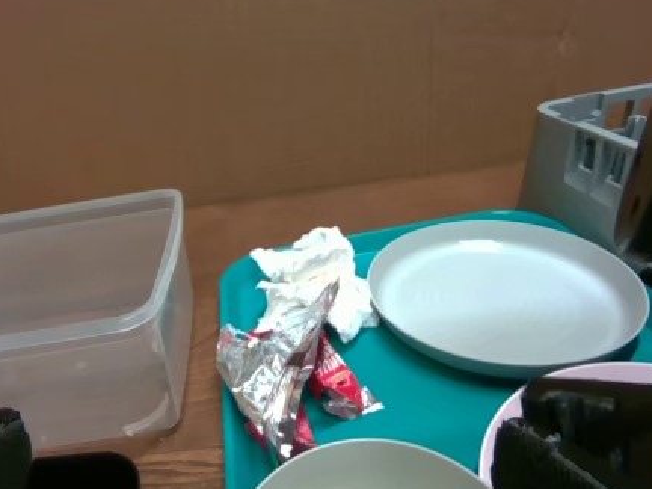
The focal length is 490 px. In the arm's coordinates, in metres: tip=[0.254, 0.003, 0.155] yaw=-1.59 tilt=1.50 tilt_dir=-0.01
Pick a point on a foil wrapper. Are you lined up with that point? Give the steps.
Foil wrapper: at (266, 359)
Where the gripper would land if lowered straight down: below the picture
Offset right in the picture: about -0.013 m
Offset up in the picture: about 0.156 m
Picture right, in the arm's axes = (cos(yaw), sin(yaw)) = (cos(-1.59), sin(-1.59)) = (-0.019, -1.000)
Picture up, in the arm's axes = (-sin(yaw), cos(yaw)) = (1.000, -0.019)
Move = offset right * picture right + offset up * picture up = -0.013 * (-0.019, -1.000) + 0.156 * (1.000, -0.019) = (0.156, 0.010) m
Goal = tip + move = (0.254, 0.003) + (0.156, 0.010) = (0.410, 0.013) m
Distance to move = sqrt(0.156^2 + 0.010^2) = 0.156 m
Lined up (within 0.02 m)? 0.156 >= 0.02, so no
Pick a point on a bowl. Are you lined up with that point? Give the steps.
Bowl: at (387, 482)
Where the gripper would land if lowered straight down: below the picture
Offset right in the picture: about 0.041 m
Offset up in the picture: about 0.079 m
Picture right, in the arm's axes = (cos(yaw), sin(yaw)) = (cos(-1.59), sin(-1.59)) = (-0.019, -1.000)
Picture up, in the arm's axes = (-sin(yaw), cos(yaw)) = (1.000, -0.019)
Move = offset right * picture right + offset up * picture up = 0.041 * (-0.019, -1.000) + 0.079 * (1.000, -0.019) = (0.078, -0.043) m
Goal = tip + move = (0.254, 0.003) + (0.078, -0.043) = (0.332, -0.040) m
Distance to move = sqrt(0.078^2 + (-0.043)^2) = 0.089 m
Lined up (within 0.02 m)? 0.089 >= 0.02, so no
